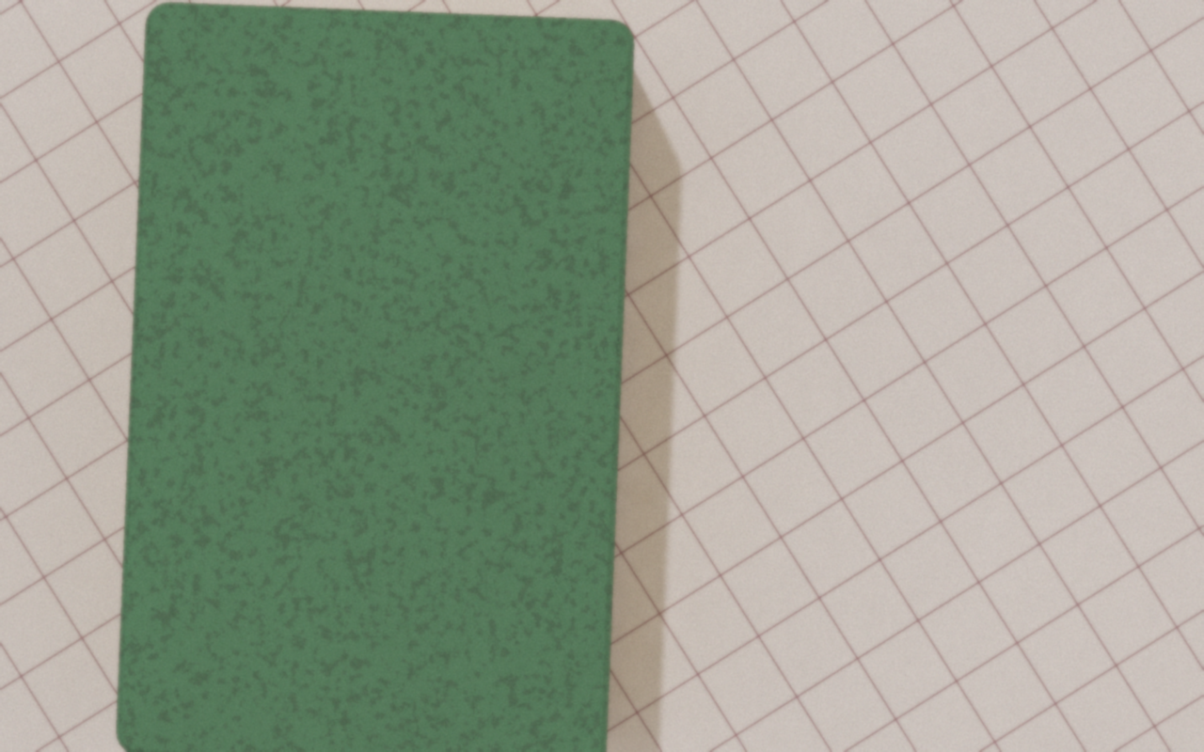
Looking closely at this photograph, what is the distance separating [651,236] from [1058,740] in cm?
10.4

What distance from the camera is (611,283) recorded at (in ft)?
1.631

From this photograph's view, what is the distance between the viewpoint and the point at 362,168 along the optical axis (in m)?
0.497

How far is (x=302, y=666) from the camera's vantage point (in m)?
0.496

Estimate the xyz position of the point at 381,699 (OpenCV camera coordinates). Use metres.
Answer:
(-0.033, 0.048, 0.496)

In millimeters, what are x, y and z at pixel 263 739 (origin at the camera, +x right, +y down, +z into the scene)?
(-50, 54, 496)

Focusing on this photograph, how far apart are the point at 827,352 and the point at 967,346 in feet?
0.074

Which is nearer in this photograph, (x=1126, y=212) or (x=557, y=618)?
(x=557, y=618)

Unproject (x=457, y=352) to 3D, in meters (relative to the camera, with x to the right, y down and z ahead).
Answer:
(-0.022, -0.004, 0.497)

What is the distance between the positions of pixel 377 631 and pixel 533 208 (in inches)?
2.65

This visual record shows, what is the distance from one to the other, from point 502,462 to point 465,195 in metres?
0.040

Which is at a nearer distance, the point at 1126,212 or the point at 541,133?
the point at 541,133

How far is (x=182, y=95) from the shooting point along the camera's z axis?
0.498m

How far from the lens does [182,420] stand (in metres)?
0.497

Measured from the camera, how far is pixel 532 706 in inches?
19.54

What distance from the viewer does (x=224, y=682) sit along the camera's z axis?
496 mm

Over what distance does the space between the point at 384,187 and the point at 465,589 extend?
2.41 inches

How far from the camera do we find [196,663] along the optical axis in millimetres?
496

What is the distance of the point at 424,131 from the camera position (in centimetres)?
49.8

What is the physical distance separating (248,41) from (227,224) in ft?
0.090
